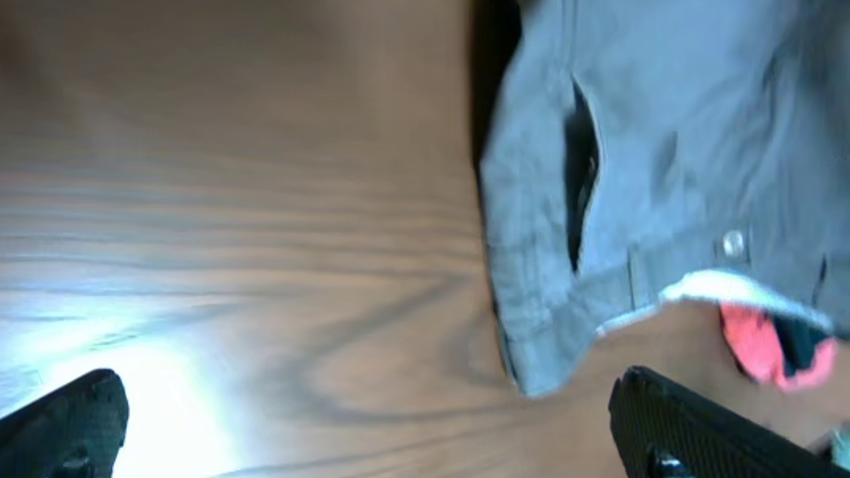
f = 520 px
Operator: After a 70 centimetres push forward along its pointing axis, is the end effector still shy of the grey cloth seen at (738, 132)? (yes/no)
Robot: No
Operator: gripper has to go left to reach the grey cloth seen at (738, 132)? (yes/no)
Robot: No
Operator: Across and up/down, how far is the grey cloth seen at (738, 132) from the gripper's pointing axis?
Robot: 27.4 centimetres to the right, 4.0 centimetres down
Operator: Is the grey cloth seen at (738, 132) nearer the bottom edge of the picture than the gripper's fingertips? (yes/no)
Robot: No
